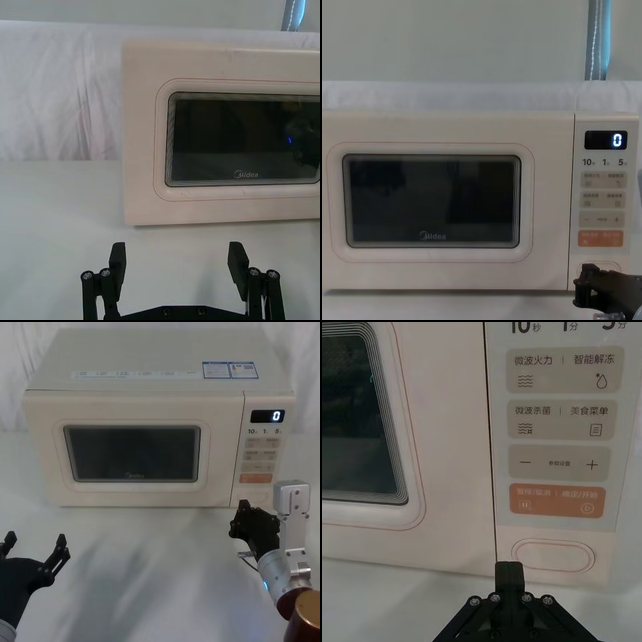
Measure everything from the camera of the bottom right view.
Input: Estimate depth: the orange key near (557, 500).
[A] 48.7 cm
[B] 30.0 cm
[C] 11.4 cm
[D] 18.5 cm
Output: [D] 18.5 cm
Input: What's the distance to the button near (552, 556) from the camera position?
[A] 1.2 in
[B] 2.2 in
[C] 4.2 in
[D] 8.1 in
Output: [D] 8.1 in
